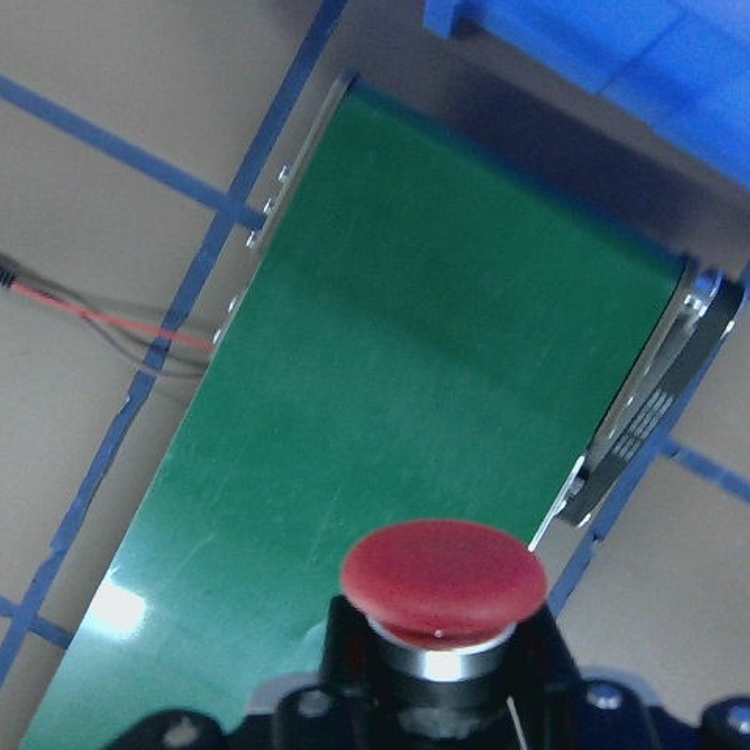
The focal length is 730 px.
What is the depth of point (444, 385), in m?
0.291
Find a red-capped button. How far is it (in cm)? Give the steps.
Pixel: (444, 585)
Opposite edges: (342, 584), (546, 584)
Span in pixels = 546 - 342 = 204 px
Actual span: about 3.8 cm
Distance from the camera = focal length * actual span / span in pixels = 730 * 3.8 / 204 = 13.6 cm
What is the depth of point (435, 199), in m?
0.283
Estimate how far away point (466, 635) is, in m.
0.129
